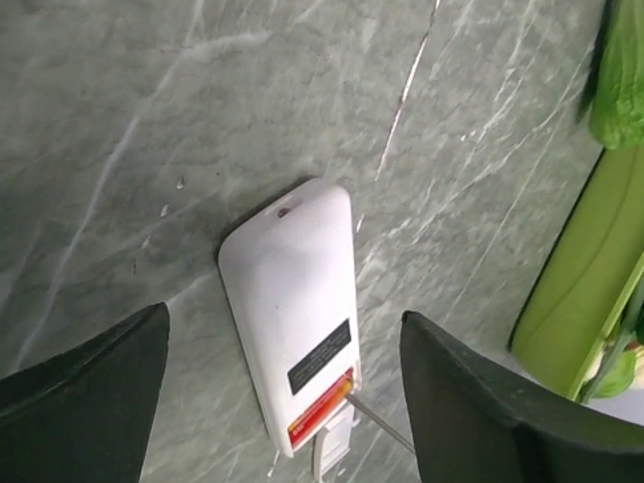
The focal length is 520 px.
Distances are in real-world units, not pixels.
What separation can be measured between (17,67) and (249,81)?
6.5 centimetres

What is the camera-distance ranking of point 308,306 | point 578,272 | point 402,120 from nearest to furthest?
point 308,306
point 402,120
point 578,272

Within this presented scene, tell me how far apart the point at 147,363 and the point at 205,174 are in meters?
0.060

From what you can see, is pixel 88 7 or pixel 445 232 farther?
pixel 445 232

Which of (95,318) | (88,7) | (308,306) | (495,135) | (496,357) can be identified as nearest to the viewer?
(88,7)

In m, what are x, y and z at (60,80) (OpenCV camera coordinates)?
(-0.059, -0.036, 0.115)

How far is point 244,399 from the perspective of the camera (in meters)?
0.222

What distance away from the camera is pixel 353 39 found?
183 mm

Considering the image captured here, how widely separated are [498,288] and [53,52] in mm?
395

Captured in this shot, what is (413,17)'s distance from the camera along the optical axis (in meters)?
0.203

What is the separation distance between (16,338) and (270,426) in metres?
0.126

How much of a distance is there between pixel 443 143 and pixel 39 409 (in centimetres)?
22.6

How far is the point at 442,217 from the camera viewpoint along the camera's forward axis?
299 millimetres

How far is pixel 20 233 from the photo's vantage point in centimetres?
12.1

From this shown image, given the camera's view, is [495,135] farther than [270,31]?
Yes

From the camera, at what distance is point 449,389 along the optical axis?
0.099 meters

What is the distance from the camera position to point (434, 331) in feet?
0.407

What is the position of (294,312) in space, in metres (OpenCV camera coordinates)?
(-0.010, 0.026, 0.190)

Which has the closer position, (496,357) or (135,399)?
(135,399)

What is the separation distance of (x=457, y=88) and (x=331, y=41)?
9.8 cm

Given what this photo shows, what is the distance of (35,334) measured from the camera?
13.5 cm

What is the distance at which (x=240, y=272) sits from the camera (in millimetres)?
165

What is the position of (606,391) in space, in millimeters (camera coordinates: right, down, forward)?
(311, 165, 571)
